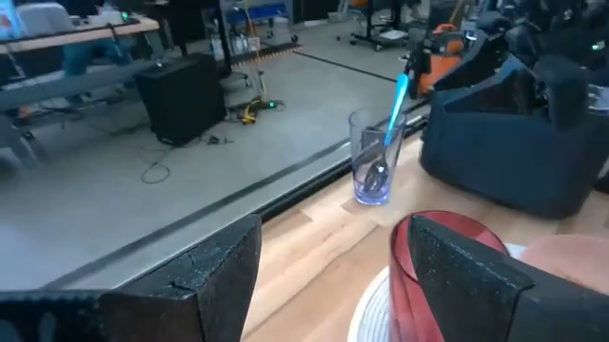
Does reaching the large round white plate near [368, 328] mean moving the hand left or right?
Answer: Right
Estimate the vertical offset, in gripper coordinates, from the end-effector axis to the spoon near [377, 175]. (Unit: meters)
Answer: Down: 0.113 m
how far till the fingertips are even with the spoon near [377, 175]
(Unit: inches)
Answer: 14.2 in
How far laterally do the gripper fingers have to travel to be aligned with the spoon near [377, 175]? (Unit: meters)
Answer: Right: 0.099 m
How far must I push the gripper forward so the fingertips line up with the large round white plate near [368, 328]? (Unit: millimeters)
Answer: 172 mm
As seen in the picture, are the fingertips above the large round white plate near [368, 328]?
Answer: Yes
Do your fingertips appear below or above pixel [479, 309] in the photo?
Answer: Above
